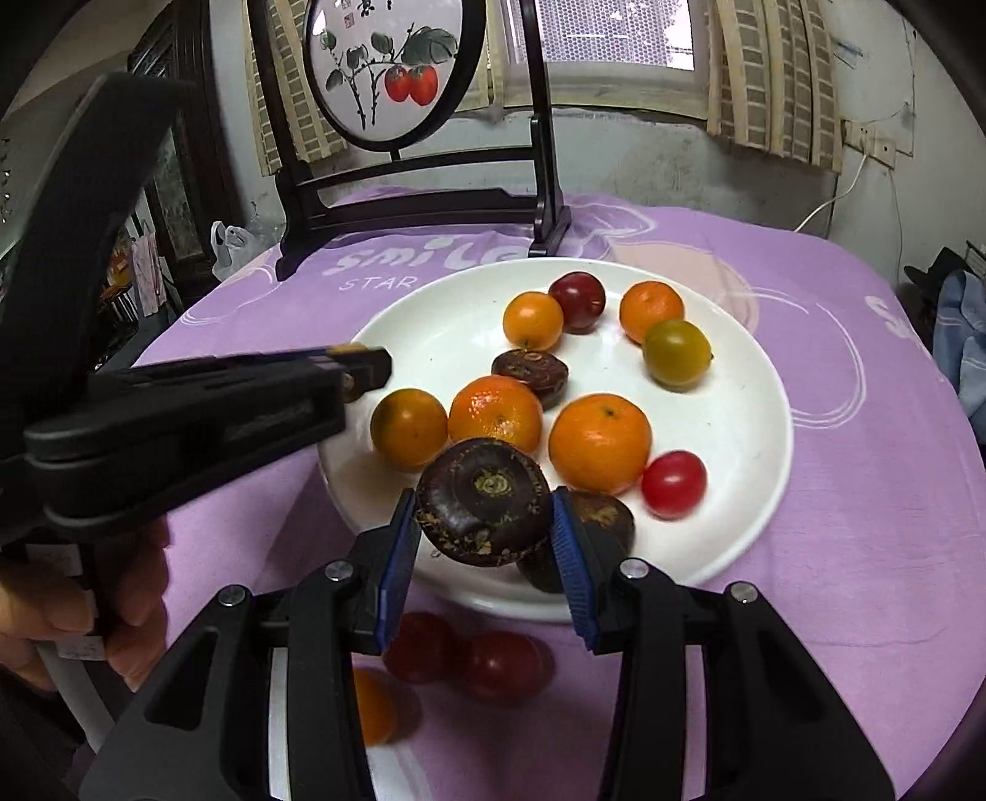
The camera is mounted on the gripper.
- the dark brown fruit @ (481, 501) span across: 4 cm
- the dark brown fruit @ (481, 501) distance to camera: 11 cm
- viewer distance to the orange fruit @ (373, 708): 9 cm
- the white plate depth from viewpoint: 11 cm
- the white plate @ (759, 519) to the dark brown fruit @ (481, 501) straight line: 11 cm
